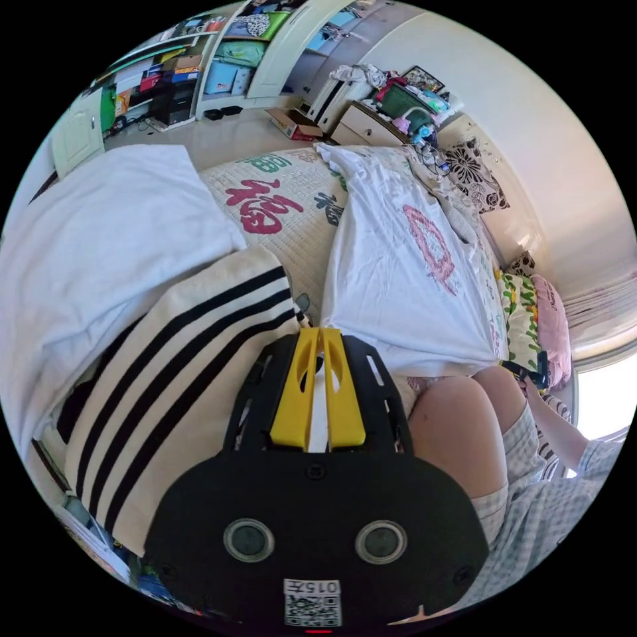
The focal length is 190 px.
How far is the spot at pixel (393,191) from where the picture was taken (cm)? 41.5 cm
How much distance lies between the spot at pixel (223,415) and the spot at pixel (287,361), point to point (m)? 0.048 m
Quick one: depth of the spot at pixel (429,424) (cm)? 21.9 cm
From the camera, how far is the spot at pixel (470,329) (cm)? 43.0 cm
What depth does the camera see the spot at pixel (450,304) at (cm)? 39.6 cm
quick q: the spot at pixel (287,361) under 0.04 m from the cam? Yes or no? no
